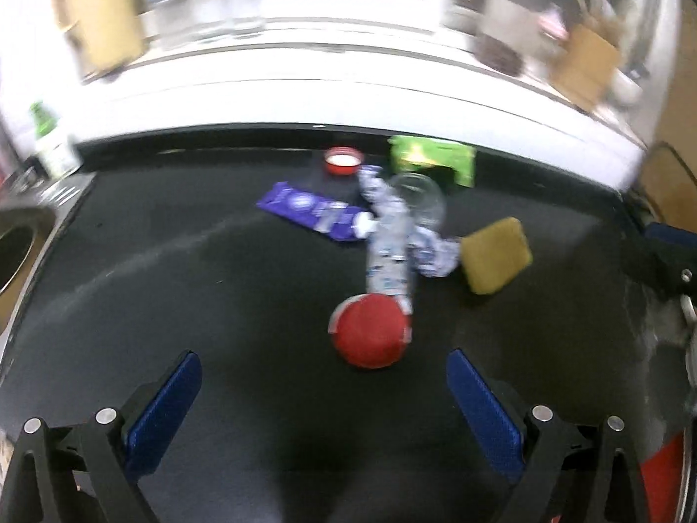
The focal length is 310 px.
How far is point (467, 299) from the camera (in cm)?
31.5
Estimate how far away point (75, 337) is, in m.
0.269
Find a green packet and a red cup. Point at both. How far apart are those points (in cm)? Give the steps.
Green packet: pixel (434, 157), depth: about 39.5 cm
Red cup: pixel (369, 330), depth: about 24.6 cm
Gap in the image plane: about 24.2 cm
Depth gap = 39.5 - 24.6 = 14.9 cm
Total distance = sqrt(gap in the image plane^2 + depth gap^2) = sqrt(24.2^2 + 14.9^2) = 28.4 cm
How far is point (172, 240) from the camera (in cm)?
35.1
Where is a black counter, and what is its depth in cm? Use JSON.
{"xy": [171, 291], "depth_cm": 31.1}
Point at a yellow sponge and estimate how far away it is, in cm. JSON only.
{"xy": [495, 254], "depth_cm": 30.0}
